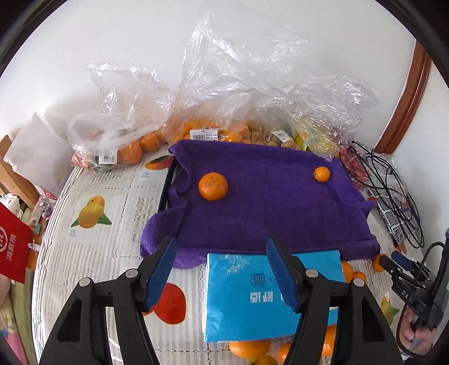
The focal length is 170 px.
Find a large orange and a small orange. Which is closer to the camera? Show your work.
Large orange: pixel (212, 186), depth ≈ 24.2 cm
Small orange: pixel (322, 174), depth ≈ 29.4 cm
Comparison: 24.2 < 29.4
Answer: large orange
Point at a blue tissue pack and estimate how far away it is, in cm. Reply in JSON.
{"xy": [269, 298], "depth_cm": 12.8}
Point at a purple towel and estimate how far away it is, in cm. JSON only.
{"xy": [267, 202], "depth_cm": 26.8}
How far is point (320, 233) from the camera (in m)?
0.236
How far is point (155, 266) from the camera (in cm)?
8.0
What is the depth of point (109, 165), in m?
0.276
